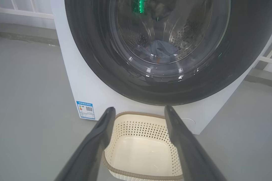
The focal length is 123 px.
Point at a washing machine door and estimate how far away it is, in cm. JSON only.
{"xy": [95, 62], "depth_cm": 34.5}
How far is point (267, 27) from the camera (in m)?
0.248
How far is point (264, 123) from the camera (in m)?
0.750
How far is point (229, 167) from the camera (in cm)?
49.9
